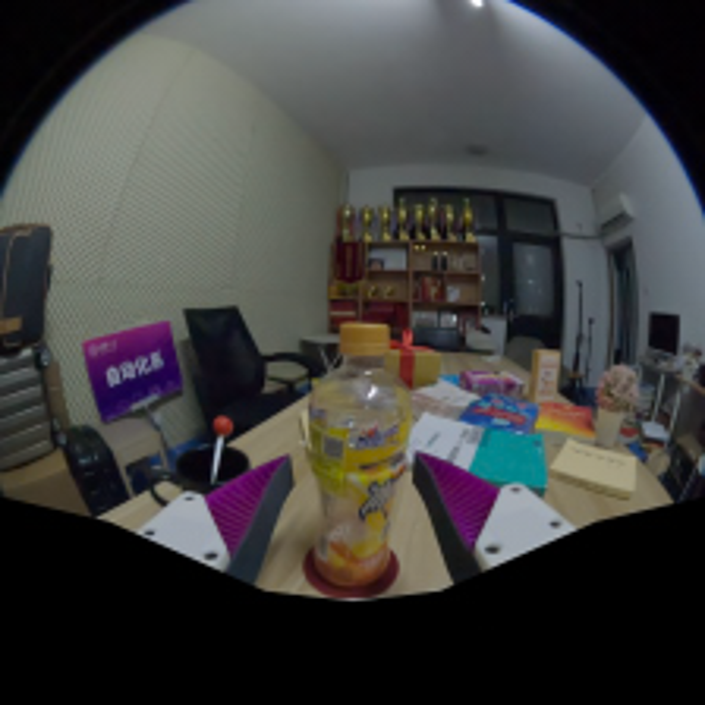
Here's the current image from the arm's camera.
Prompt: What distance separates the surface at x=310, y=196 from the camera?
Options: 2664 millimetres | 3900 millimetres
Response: 2664 millimetres

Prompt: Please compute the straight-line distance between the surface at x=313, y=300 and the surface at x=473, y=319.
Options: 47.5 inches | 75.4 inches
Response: 75.4 inches

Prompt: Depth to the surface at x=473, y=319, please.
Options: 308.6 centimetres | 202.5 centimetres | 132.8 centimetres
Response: 308.6 centimetres

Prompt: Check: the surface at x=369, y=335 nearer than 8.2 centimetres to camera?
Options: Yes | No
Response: No

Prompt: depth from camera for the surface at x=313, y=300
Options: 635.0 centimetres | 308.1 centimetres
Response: 308.1 centimetres

